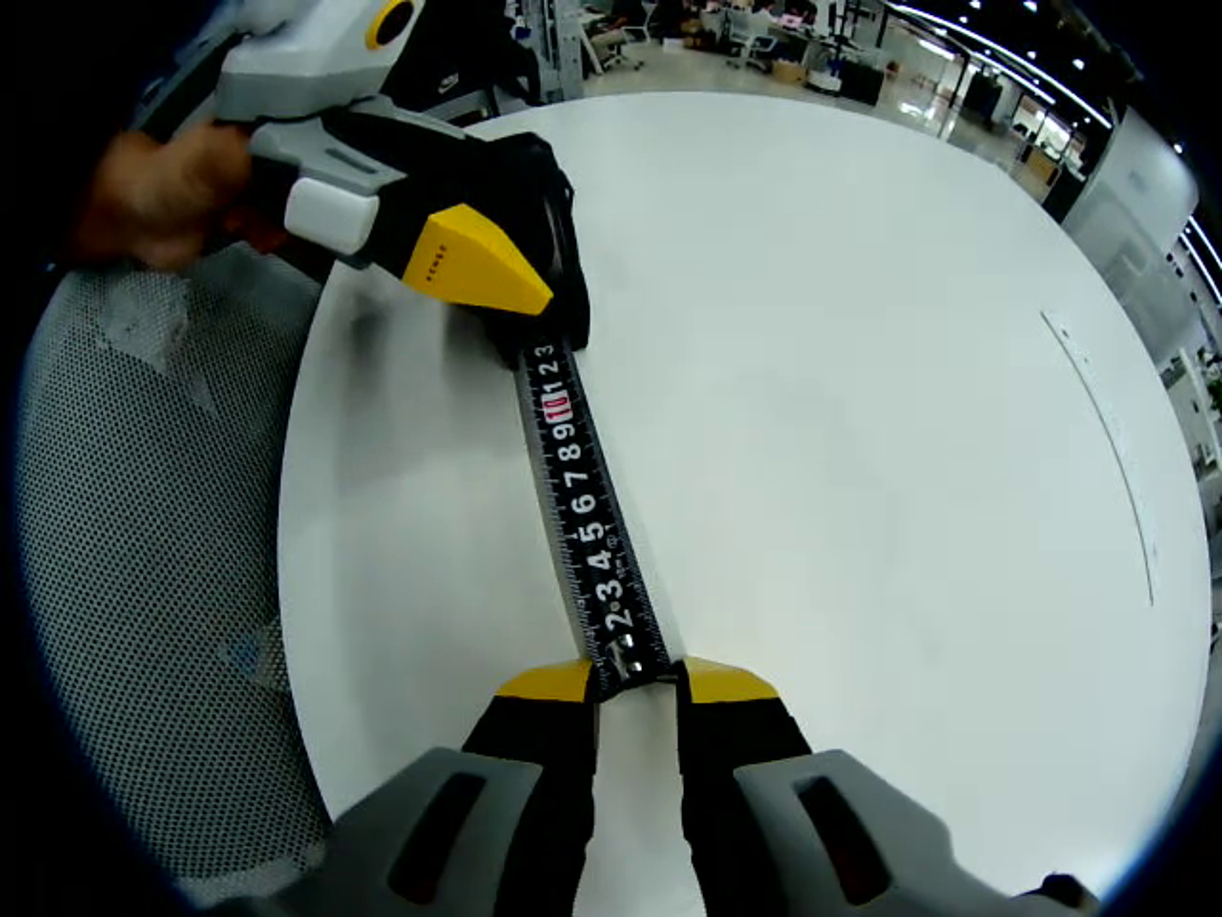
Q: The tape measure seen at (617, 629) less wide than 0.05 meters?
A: Yes
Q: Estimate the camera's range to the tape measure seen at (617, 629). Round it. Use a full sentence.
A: Looking through the camera, the tape measure seen at (617, 629) is about 12 centimeters away.
